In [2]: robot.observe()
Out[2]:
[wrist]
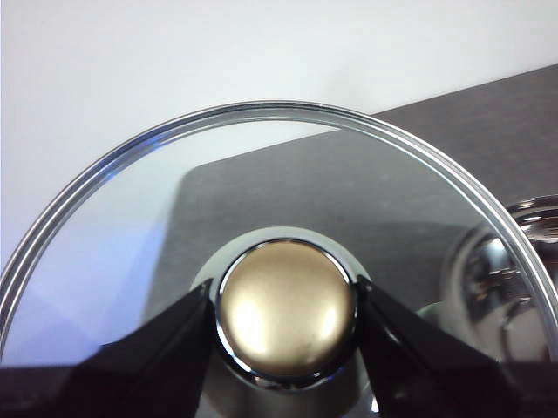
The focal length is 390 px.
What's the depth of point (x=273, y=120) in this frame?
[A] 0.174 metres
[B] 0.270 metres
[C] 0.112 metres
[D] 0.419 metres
A

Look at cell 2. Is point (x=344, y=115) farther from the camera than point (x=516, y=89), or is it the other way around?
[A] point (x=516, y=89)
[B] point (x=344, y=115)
A

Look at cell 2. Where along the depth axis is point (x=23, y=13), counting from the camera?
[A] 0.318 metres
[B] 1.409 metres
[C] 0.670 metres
C

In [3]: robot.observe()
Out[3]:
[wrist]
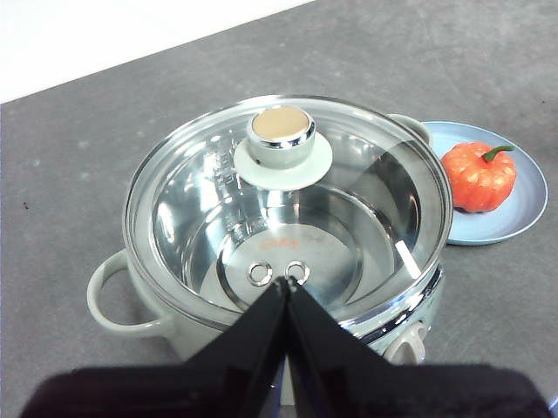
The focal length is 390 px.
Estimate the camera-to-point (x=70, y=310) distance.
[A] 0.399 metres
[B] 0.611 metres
A

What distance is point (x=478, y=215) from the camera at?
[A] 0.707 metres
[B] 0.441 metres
B

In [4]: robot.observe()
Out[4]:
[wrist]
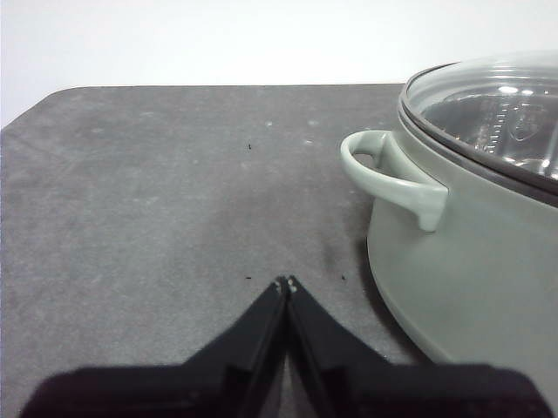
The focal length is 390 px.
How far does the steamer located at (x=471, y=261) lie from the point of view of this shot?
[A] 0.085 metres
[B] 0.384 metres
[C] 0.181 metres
C

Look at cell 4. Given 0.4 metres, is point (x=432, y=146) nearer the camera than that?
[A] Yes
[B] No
A

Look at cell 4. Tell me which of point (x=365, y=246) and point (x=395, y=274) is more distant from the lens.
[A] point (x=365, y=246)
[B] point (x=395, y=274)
A

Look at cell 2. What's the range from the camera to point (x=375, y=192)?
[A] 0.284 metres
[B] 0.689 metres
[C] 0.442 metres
B

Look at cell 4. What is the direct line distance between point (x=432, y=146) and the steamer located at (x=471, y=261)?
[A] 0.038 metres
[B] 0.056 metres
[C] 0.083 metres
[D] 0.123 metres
B

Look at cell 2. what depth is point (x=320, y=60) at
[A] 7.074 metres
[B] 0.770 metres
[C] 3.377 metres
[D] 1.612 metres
B

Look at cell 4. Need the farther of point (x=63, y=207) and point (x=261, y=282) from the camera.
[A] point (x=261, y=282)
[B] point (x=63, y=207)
B

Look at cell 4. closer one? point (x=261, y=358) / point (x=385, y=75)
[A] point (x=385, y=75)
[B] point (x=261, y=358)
B

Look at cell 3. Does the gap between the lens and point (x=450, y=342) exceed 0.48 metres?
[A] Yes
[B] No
B

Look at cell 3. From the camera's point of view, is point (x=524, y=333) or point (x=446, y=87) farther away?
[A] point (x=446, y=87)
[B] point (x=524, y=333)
A

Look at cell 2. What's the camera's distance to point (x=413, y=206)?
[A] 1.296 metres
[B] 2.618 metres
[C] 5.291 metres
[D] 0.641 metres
D

